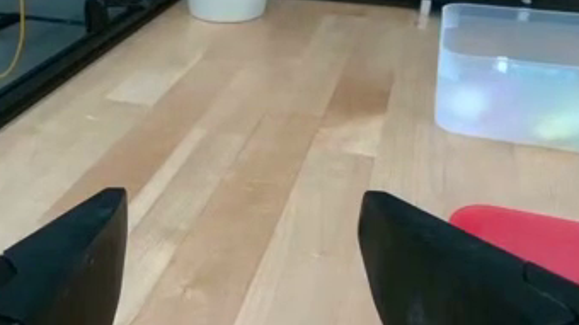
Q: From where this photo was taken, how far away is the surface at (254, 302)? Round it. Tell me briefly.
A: The surface at (254, 302) sits 12 inches from the camera.
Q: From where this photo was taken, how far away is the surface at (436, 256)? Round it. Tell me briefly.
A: The surface at (436, 256) sits 3 inches from the camera.
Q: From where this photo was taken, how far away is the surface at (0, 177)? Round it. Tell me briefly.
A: The surface at (0, 177) sits 14 inches from the camera.
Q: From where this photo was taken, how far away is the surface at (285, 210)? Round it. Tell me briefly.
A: The surface at (285, 210) sits 14 inches from the camera.
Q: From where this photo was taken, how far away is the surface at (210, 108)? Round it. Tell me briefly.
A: The surface at (210, 108) sits 18 inches from the camera.
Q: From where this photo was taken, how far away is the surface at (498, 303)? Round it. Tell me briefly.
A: The surface at (498, 303) sits 3 inches from the camera.
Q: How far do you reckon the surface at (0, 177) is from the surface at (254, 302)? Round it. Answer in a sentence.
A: Taking depth into account, the surface at (0, 177) and the surface at (254, 302) are 8 inches apart.
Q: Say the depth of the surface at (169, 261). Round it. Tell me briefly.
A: The depth at the surface at (169, 261) is 12 inches.
